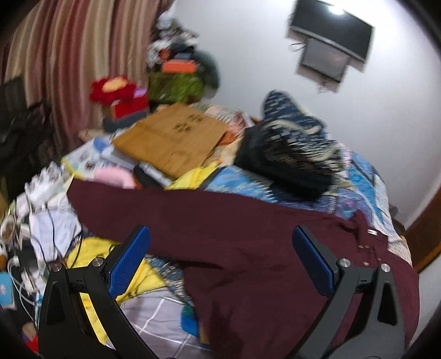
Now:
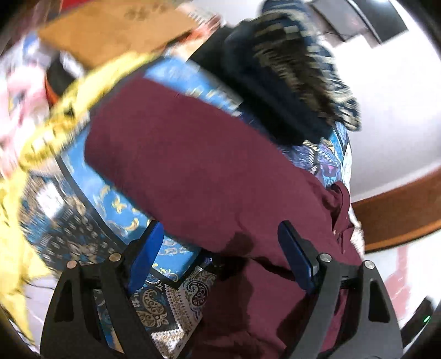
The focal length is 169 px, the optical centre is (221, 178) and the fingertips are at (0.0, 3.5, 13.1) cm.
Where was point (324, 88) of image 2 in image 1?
[307, 157]
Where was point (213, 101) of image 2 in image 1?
[250, 189]
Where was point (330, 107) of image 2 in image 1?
[317, 166]
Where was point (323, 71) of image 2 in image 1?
[303, 148]
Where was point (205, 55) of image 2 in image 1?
[242, 159]
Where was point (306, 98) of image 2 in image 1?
[304, 167]
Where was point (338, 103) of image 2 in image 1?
[322, 160]
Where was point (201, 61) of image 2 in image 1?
[240, 164]
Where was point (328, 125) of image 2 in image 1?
[327, 175]
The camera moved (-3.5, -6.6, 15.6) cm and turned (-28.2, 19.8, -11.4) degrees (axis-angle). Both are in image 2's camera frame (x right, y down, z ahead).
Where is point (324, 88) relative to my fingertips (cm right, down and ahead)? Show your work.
In image 1: (307, 157)
Lens distortion: too large to triangulate
Depth ≈ 16.0 cm
Right of the camera ≈ 12.8 cm
Down from the camera ≈ -11.2 cm
From the fingertips = (right, down, depth) − fingertips = (12.8, -11.2, 16.0) − (0.0, 3.5, 13.1) = (12.8, -14.7, 2.9) cm
Between the fingers? no
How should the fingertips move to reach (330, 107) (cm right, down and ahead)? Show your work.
In image 1: (317, 166)
Lens distortion: too large to triangulate
Depth ≈ 18.6 cm
Right of the camera ≈ 15.3 cm
Down from the camera ≈ -9.9 cm
From the fingertips = (right, down, depth) − fingertips = (15.3, -9.9, 18.6) − (0.0, 3.5, 13.1) = (15.3, -13.4, 5.5) cm
Between the fingers? no
